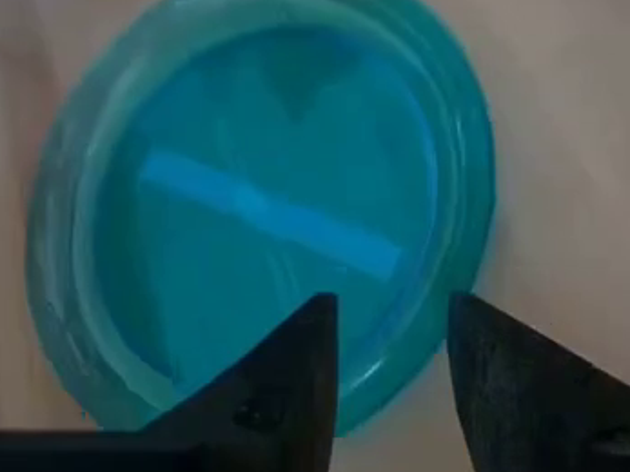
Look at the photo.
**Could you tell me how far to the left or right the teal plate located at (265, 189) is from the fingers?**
0.036m left

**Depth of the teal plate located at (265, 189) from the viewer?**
About 0.175m

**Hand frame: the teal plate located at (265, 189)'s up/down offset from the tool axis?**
0.005m up

